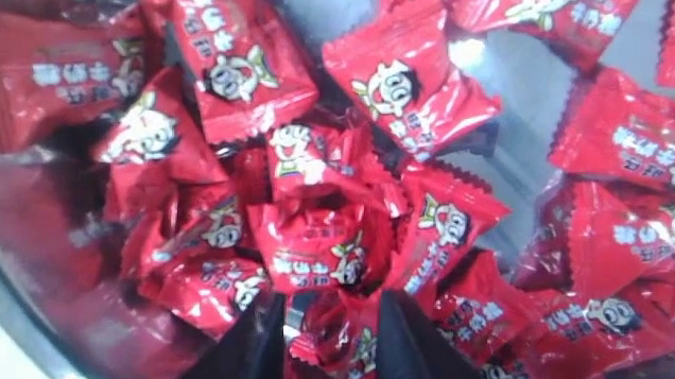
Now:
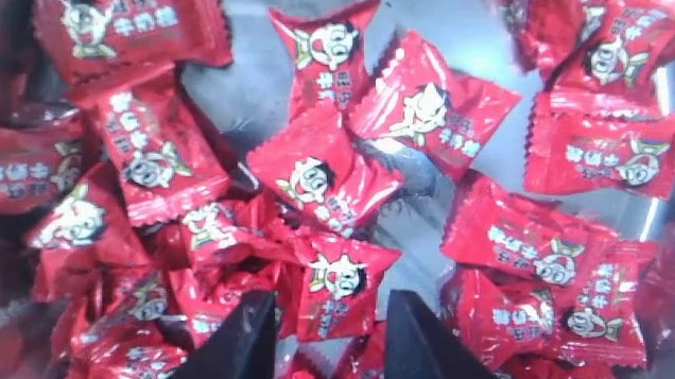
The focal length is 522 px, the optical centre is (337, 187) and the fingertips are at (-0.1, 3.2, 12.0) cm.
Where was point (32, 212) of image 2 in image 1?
[96, 122]
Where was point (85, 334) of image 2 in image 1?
[158, 251]
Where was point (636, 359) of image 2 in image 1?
out of view
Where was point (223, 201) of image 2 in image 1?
[314, 126]
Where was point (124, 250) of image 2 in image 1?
[200, 165]
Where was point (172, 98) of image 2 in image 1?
out of view
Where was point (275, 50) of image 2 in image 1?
out of view
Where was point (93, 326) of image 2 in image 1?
[168, 243]
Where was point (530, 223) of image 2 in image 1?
[669, 121]
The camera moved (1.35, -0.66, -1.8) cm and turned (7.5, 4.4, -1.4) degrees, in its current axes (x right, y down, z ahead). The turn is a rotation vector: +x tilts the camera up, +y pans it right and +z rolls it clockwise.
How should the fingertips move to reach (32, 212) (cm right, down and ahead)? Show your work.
Match in image 1: (96, 122)
Lens distortion: small
Without the rotation = (96, 122) rotated by (-7.5, -4.4, 1.4) degrees = (49, 183)
Parallax in y = 183 - 212 = -29 px
Pixels from centre = 183 - 187 = -4 px
Depth = (focal length * move down - pixels from centre * move ahead) / parallax = (522 * (-0.66) - (-4) * (-1.8)) / (-29) = (-344.52 - 7.2) / (-29) = -351.72 / (-29) = 12.1 cm
Right of the camera = (x - centre x) * depth / focal length = (32 - 337) * 12.1 / 522 = -7.1 cm
Down from the camera = (y - centre y) * depth / focal length = (212 - 187) * 12.1 / 522 = 0.6 cm
From the fingertips = (right, down, depth) - fingertips = (-7.1, 0.6, 12.1) - (-0.1, 3.2, 12.0) = (-7.0, -2.6, 0.1) cm
Would closing now pinch that exact spot? no
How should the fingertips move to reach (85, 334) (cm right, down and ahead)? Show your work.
Match in image 1: (158, 251)
Lens distortion: small, but the point shifts too little to triangulate reliably
Depth ≈ 13.5 cm
Right of the camera = (x - centre x) * depth / focal length = (85 - 337) * 13.5 / 522 = -6.5 cm
Down from the camera = (y - centre y) * depth / focal length = (334 - 187) * 13.5 / 522 = 3.8 cm
From the fingertips = (right, down, depth) - fingertips = (-6.5, 3.8, 13.5) - (-0.1, 3.2, 12.0) = (-6.4, 0.6, 1.5) cm
Would closing now pinch that exact spot? no
